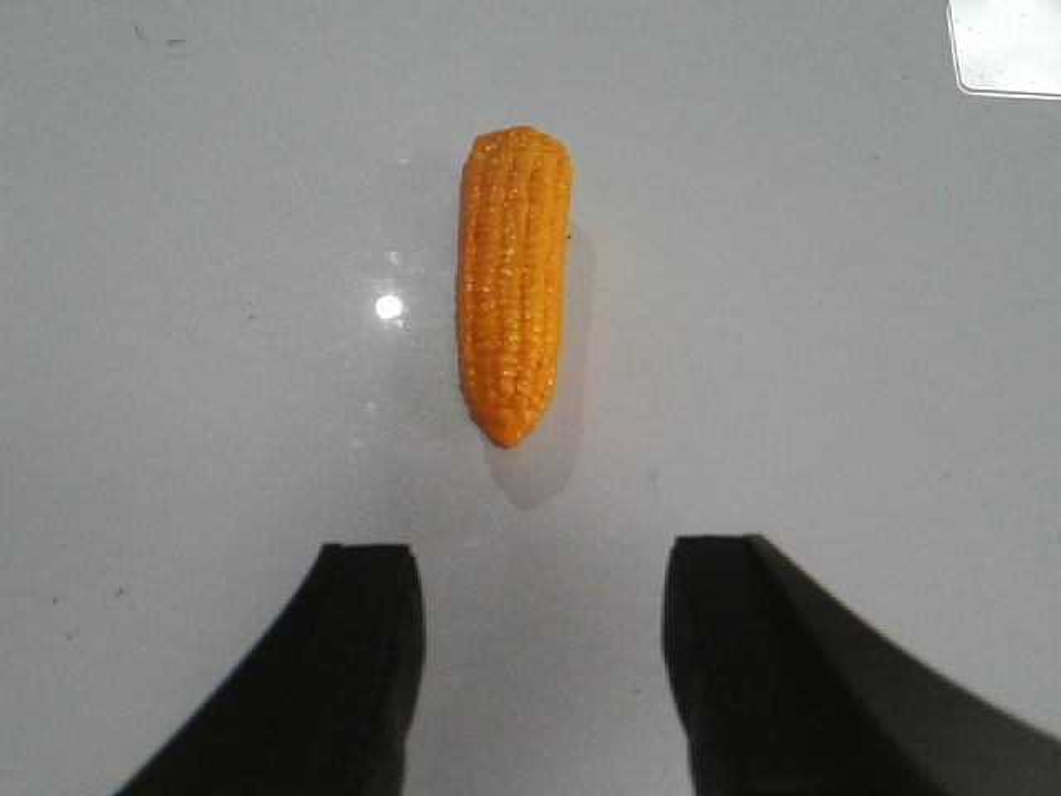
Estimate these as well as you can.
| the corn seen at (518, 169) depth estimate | 32.6 centimetres |
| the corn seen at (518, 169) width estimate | 4.0 centimetres |
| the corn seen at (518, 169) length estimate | 13.2 centimetres |
